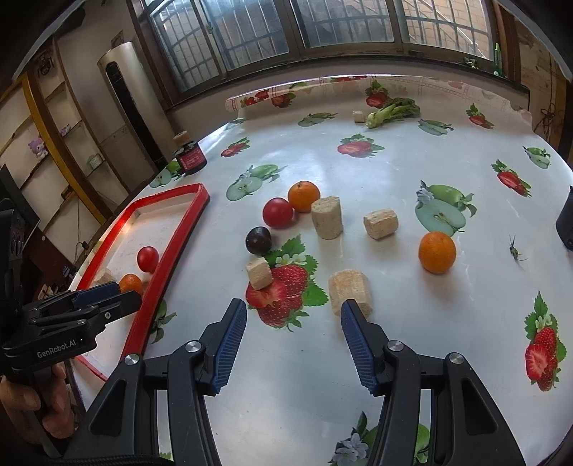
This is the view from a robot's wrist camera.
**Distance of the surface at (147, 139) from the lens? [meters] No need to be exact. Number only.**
1.4

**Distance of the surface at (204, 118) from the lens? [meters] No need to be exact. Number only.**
1.6

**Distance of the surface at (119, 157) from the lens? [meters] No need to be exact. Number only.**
1.5

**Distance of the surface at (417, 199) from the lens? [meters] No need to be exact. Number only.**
0.2

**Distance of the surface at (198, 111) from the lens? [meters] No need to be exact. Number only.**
1.5

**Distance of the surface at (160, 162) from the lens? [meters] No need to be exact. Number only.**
1.6

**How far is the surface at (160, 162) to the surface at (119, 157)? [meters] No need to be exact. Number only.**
0.5

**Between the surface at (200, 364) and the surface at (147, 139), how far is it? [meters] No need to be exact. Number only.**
2.1

